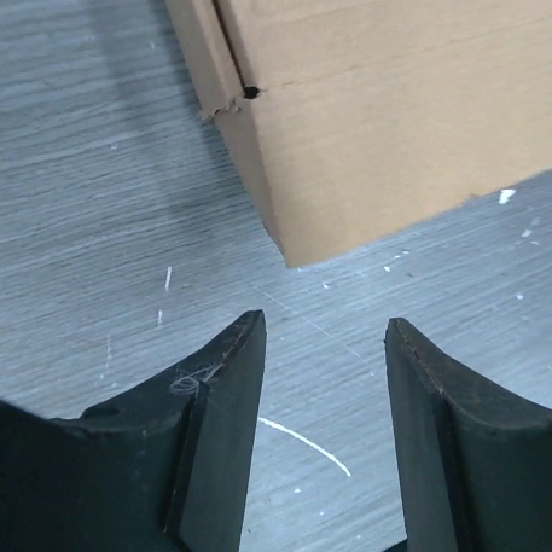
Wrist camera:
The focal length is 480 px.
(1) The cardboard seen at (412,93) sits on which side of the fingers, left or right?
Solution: Right.
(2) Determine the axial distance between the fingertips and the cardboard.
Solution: Approximately 6.3 cm.
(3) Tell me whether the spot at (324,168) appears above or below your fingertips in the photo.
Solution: Above.
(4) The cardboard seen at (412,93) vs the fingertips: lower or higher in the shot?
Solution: Higher.
